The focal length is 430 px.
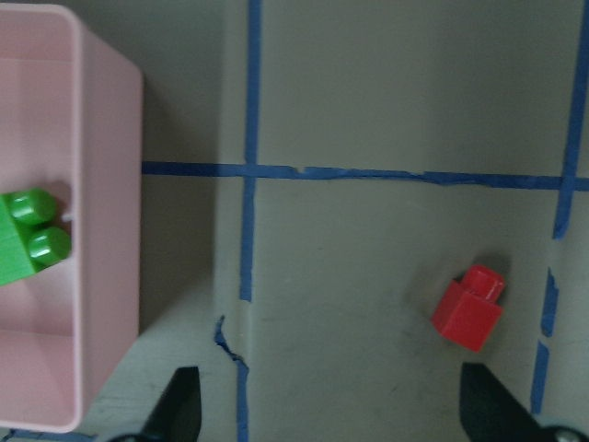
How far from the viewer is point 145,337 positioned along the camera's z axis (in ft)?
1.16

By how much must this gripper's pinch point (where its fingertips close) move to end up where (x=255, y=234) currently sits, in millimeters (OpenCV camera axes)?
(-44, -47, 175)

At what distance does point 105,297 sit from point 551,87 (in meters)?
0.34

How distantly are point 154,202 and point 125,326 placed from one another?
0.10 meters

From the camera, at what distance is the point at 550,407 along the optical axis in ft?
1.13

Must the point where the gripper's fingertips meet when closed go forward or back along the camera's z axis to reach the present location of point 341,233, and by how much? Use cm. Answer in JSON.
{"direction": "forward", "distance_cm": 17.1}

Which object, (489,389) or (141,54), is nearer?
(489,389)

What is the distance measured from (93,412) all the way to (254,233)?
0.705 feet

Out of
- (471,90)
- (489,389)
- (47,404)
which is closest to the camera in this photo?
(489,389)

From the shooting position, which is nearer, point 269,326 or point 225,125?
point 225,125

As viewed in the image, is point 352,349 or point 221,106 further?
point 352,349

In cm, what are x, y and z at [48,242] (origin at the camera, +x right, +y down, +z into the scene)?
(-18.1, 1.6, 31.2)

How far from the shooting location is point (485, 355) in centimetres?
34.1

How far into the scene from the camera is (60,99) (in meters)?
0.32

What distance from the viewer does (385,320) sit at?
34.1cm

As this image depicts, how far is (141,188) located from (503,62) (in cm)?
28.4

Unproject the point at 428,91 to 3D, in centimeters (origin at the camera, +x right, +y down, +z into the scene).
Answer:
(9.6, -9.4, 31.1)

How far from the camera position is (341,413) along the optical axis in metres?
0.36

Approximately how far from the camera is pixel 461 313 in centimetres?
30.3

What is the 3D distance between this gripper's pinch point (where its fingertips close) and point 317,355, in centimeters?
19.6

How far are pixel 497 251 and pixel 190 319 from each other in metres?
0.25

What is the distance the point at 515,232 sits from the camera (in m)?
0.32

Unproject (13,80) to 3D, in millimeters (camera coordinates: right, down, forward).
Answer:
(-215, -107, 323)

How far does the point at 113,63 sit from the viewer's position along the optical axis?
265mm

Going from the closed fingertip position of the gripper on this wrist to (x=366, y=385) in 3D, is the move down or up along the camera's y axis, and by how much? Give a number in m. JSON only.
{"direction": "down", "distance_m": 0.077}

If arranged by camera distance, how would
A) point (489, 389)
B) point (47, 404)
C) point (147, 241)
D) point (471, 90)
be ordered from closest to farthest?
point (489, 389) → point (47, 404) → point (471, 90) → point (147, 241)

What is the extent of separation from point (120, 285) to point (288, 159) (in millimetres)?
153
